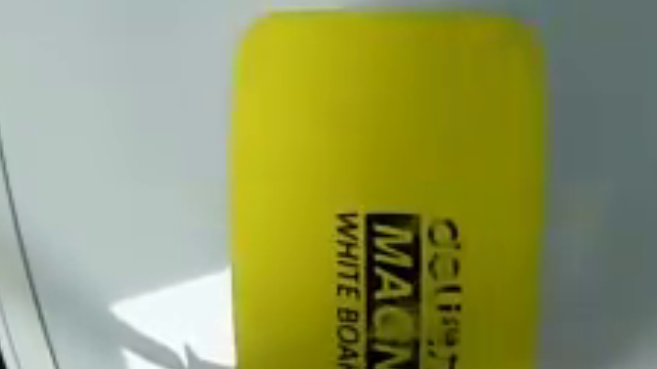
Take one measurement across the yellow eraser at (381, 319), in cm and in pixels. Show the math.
Physical span: about 4.3 cm
Edges: (236, 319), (535, 319)
Span in pixels = 535 - 236 = 299 px
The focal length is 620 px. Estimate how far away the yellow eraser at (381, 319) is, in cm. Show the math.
Distance = focal length * physical span / span in pixels = 620 * 4.3 / 299 = 8.9 cm
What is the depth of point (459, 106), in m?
0.085
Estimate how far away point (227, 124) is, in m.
0.146
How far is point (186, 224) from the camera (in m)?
0.146
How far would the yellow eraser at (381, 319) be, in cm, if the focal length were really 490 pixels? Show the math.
Distance = focal length * physical span / span in pixels = 490 * 4.3 / 299 = 7.0 cm
